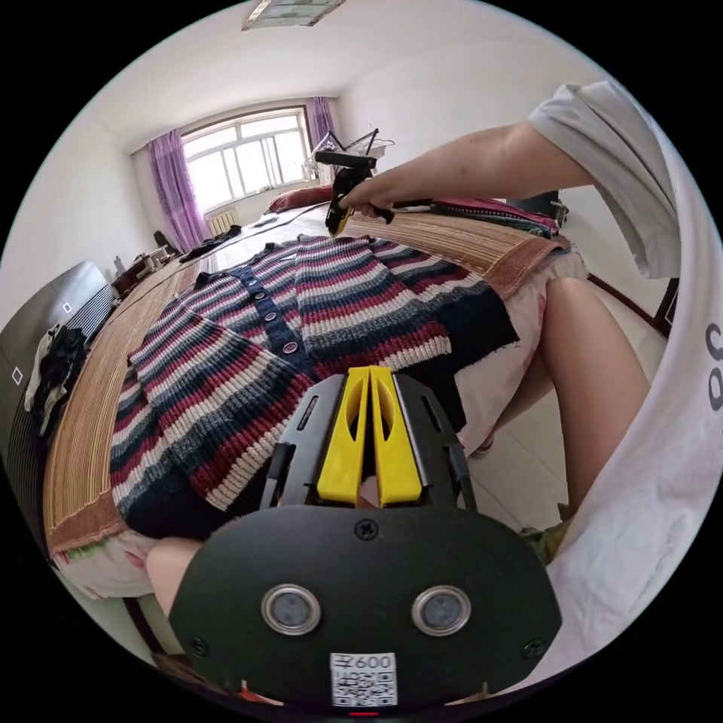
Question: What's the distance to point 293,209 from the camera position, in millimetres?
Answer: Approx. 1487 millimetres

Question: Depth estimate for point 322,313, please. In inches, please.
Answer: Approx. 13.0 inches

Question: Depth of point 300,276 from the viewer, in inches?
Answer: Approx. 17.9 inches

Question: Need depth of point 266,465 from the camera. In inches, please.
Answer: Approx. 7.2 inches

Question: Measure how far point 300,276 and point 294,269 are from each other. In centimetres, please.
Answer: Approx. 11.8 centimetres

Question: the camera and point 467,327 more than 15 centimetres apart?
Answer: Yes

